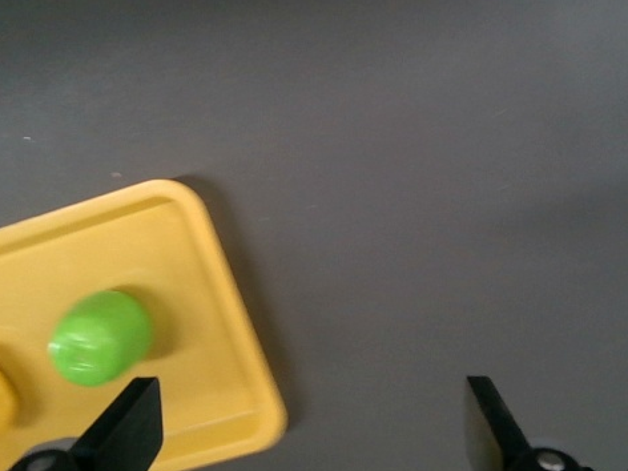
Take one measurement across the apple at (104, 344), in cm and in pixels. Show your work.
Real size ≈ 6.8 cm
Edge pixels: (76, 305), (124, 372)
Size in the image = √((124 − 76)² + (372 − 305)²) = 82 px
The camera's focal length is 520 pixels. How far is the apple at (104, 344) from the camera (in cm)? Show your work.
Distance from the camera = focal length × real size / size in the image = 520 × 6.8 / 82 = 43.1 cm
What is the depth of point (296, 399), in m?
0.48
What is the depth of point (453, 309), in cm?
46.4
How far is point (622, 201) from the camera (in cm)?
44.2
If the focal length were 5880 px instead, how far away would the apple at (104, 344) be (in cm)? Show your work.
Distance from the camera = focal length × real size / size in the image = 5880 × 6.8 / 82 = 487.6 cm
